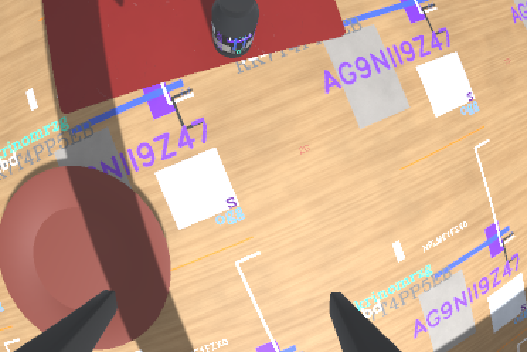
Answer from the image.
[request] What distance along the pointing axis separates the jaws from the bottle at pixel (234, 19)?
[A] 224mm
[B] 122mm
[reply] [A] 224mm
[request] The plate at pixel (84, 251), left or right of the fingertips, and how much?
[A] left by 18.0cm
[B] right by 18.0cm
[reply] [A] left by 18.0cm
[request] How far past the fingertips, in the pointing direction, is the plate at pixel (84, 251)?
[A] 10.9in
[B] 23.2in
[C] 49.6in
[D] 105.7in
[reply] [A] 10.9in
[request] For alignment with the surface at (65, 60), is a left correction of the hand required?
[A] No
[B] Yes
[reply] [B] Yes
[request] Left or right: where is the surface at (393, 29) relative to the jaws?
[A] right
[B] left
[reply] [A] right
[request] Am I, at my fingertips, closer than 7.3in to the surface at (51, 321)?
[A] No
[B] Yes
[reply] [A] No
